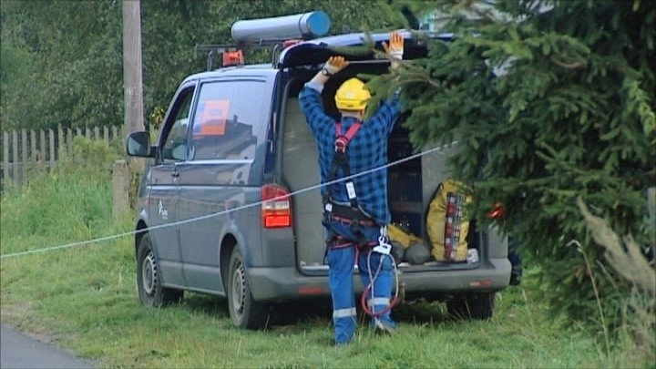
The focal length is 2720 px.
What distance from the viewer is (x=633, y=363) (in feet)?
36.1

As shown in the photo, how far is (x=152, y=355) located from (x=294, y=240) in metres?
1.30

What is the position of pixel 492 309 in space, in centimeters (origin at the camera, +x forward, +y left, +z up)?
(2047, -124, -94)

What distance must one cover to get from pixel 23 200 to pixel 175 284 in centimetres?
1278

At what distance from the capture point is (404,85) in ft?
38.9

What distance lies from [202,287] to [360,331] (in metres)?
3.02

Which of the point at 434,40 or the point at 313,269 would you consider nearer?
the point at 434,40

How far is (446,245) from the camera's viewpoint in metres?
19.5

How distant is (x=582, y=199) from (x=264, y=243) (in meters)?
8.02

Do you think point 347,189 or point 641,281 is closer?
point 641,281

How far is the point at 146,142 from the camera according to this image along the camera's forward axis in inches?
892

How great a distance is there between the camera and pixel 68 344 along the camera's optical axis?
2034cm

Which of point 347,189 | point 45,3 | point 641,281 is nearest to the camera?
point 641,281

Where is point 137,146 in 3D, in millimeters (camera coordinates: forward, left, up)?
(22625, 1587, 318)

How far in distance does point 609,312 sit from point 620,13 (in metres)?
1.28

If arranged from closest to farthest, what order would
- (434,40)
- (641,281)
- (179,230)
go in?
(641,281) < (434,40) < (179,230)

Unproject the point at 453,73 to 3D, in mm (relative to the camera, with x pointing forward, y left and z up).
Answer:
(11633, -536, 475)

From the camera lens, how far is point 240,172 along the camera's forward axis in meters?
19.5

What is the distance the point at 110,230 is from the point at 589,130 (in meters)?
20.3

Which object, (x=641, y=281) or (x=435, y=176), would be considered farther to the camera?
(x=435, y=176)

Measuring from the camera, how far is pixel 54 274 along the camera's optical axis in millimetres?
27250

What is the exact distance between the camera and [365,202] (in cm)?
1803

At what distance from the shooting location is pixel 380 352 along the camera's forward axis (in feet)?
54.7
